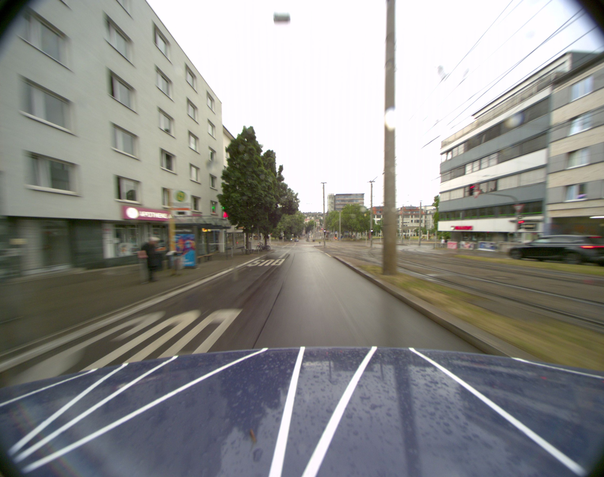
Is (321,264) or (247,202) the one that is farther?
(247,202)

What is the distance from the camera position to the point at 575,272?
8693mm

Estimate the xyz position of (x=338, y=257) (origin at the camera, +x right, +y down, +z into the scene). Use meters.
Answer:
(2.68, 1.31, 16.31)

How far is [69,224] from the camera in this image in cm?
952

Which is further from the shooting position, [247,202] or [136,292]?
[247,202]

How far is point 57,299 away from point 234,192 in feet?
46.2

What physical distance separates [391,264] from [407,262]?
737 cm

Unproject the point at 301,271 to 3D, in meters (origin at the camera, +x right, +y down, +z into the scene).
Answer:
(-0.07, 1.59, 11.10)

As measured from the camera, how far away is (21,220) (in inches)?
314

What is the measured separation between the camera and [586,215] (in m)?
16.8

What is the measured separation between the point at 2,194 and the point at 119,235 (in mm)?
5528

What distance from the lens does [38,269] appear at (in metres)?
8.48

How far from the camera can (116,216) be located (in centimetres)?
1120

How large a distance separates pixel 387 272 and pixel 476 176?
29344 mm

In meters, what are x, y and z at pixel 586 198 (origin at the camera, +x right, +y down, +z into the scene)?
(22.26, -3.34, 16.68)

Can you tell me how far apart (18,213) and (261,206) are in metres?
13.5

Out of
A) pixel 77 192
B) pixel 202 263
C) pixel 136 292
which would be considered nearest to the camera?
pixel 136 292

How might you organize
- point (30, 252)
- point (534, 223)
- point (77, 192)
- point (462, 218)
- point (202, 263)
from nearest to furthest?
point (30, 252) → point (77, 192) → point (202, 263) → point (534, 223) → point (462, 218)

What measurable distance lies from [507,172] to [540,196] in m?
4.62

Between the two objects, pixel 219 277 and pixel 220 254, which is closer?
pixel 219 277

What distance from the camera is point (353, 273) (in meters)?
9.80

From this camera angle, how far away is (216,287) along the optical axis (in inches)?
307

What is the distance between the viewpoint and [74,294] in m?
6.42
